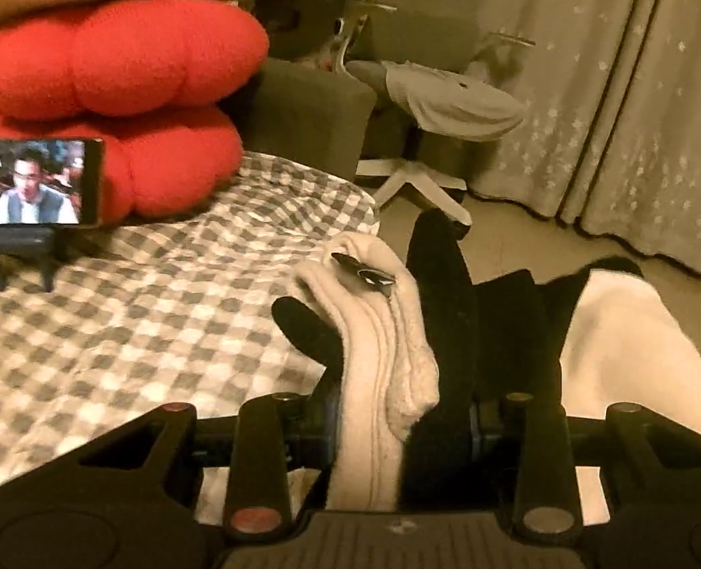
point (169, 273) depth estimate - 43.5 cm
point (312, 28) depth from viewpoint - 181.4 cm
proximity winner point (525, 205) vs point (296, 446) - Point (296, 446)
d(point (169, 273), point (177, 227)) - 9.9 cm
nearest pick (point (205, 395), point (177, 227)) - Point (205, 395)
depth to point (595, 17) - 150.3 cm
